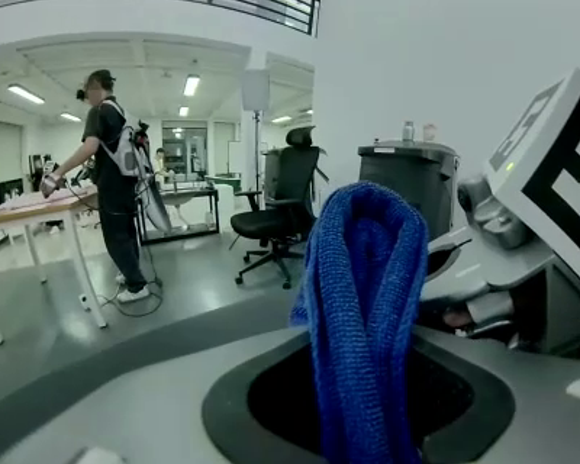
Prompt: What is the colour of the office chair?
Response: Black

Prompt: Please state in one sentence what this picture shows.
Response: The picture shows a blue cloth held up close to the camera in a bright indoor workspace, with a person working at a table in the background.

Prompt: How far is the spot at pixel (221, 287) beyond the spot at pixel (450, 212) as seen from the camera, in meters? No need to be exact. Digits only.
Response: 0.6

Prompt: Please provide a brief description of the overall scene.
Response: The scene is a large, brightly lit room with white walls and a grey floor, viewed through a wide-angle lens. A folded textile occupies the foreground, with an office chair and a large lidded bin behind it. On the left, a person in dark clothing wearing equipment on the back and head stands at a table.

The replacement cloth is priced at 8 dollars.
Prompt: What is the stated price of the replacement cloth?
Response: The stated price of the replacement cloth is 8 dollars.

Prompt: What's the 3D distance the spot at pixel (324, 106) to the spot at pixel (253, 200), in meters? No need to be exact. Digits only.
Response: 1.7

